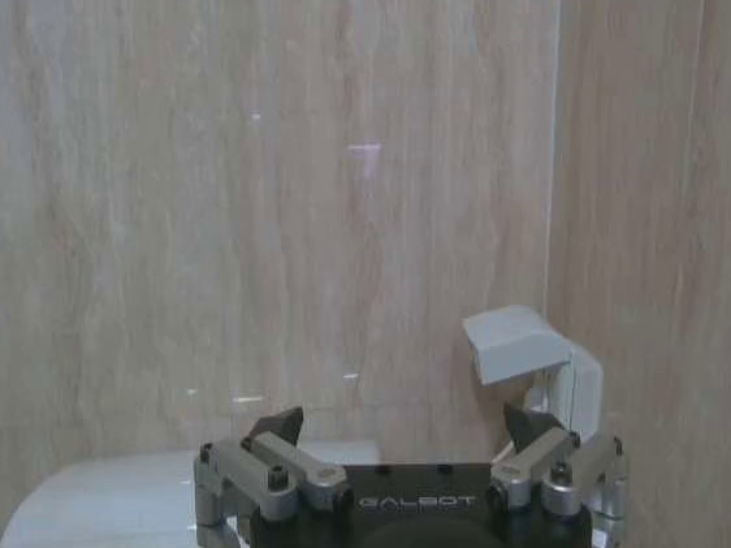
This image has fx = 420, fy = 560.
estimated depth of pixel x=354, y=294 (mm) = 613
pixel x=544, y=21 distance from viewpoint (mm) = 579
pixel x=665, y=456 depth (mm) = 385
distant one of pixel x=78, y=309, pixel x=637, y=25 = pixel x=78, y=309
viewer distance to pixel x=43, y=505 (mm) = 488
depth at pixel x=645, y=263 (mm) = 414
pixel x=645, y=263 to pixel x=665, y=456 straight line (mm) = 142
